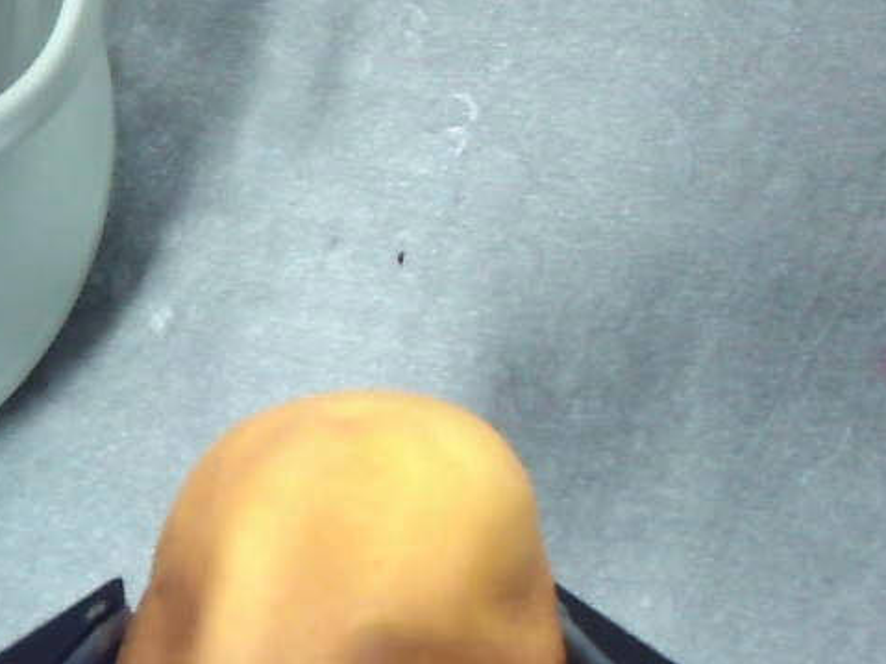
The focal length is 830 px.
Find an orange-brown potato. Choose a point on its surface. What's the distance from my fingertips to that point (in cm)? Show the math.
Where the fingertips would meet: at (328, 600), depth ≈ 13.4 cm
Orange-brown potato: at (344, 644), depth ≈ 9.1 cm
Ahead = object depth - fingertip depth = 9.1 - 13.4 = -4.3 cm
Right of the fingertips ≈ 0.2 cm
Down from the fingertips ≈ -0.4 cm
Total distance = √(ahead² + right² + down²) = √((-4.3)² + 0.2² + (-0.4)²) = 4.3 cm
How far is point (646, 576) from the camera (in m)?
0.264
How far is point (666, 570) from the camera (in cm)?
26.4
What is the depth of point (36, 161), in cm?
22.8
